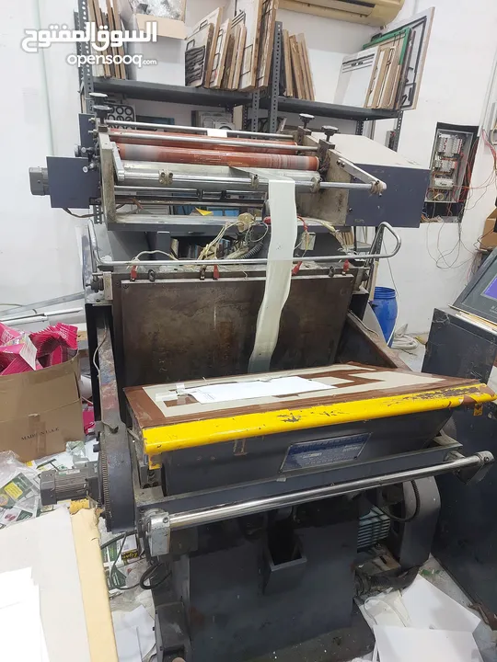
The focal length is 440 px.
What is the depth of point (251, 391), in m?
1.034
